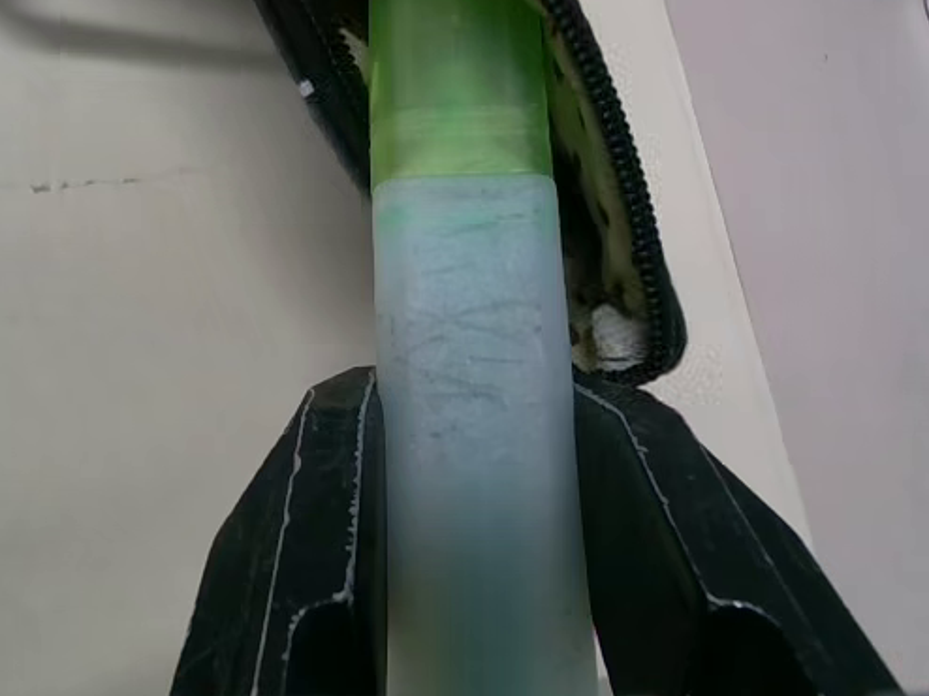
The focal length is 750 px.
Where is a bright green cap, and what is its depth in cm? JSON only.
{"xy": [456, 36], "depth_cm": 9.5}
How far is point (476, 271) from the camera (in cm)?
9.0
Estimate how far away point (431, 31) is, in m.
0.096
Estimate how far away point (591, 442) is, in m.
0.083
